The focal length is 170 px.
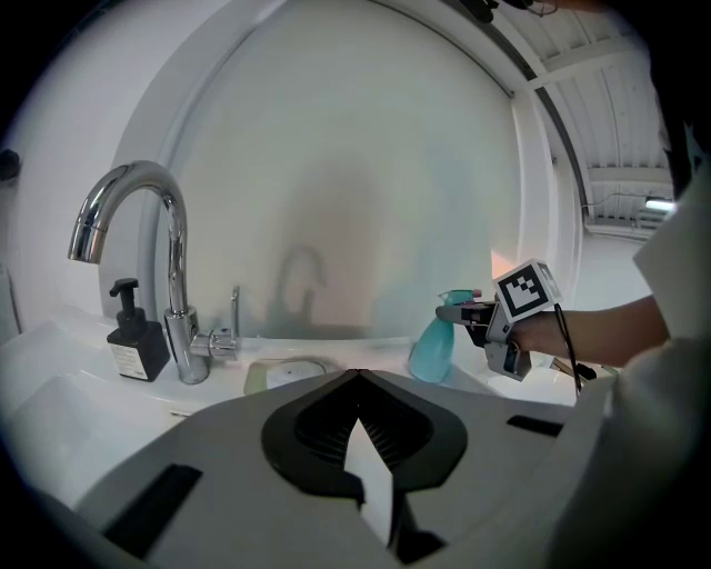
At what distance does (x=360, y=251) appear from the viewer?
0.443 meters

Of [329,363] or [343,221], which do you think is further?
[343,221]

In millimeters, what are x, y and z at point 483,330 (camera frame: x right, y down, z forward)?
(225, 82, 247)

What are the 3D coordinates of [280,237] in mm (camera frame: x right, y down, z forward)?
(-178, -111, 370)

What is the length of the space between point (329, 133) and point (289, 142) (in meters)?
0.110

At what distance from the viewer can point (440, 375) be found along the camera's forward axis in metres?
0.305

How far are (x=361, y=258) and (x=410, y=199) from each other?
0.244 meters

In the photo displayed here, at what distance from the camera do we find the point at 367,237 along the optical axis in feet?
1.452

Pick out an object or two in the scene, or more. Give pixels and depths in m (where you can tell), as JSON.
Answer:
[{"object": "black pump bottle", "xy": [136, 339]}, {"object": "spray bottle", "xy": [431, 350], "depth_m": 0.307}]

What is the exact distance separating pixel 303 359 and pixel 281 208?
1.098ft

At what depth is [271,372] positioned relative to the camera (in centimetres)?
21.8

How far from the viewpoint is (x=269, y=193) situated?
343mm

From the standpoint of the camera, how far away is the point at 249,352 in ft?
0.769

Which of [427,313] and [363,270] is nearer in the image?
[363,270]

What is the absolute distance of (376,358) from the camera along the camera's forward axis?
33.0 centimetres

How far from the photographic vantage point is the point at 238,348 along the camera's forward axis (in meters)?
0.219

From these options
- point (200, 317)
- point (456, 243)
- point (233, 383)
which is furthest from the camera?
point (456, 243)

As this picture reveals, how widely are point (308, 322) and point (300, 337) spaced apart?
4.6 cm
